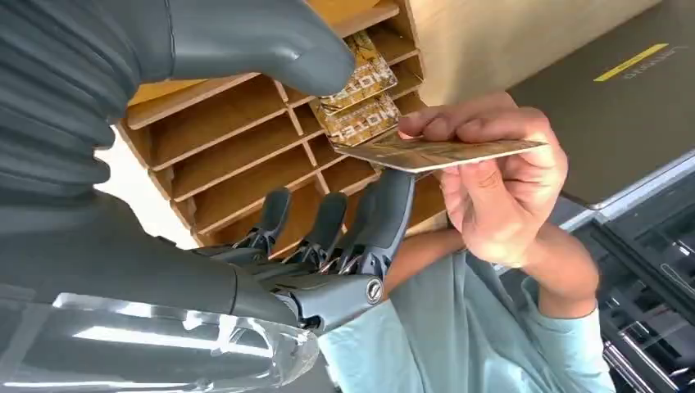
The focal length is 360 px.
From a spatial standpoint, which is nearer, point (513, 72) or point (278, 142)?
point (278, 142)

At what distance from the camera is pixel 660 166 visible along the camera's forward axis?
228mm

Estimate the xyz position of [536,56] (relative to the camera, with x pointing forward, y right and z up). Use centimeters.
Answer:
(44.0, 23.6, 18.0)

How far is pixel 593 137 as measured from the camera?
287mm

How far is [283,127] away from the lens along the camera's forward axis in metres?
0.271

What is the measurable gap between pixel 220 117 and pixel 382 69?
12.0 cm

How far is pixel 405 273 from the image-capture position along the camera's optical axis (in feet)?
1.825

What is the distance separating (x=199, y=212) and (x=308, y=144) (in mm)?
101

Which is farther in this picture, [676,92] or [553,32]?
[553,32]

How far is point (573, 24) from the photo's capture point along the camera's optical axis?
0.431 m

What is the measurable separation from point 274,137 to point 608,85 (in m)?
0.329

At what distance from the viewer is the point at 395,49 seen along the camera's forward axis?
268 mm

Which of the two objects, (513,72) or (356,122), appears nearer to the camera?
(356,122)

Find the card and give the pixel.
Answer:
(435,151)

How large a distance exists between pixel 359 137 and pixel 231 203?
0.363 ft

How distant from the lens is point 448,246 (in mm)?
590

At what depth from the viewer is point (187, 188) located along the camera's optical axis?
0.834 ft

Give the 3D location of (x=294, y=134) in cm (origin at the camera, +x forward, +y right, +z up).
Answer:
(26.5, -4.0, 4.8)
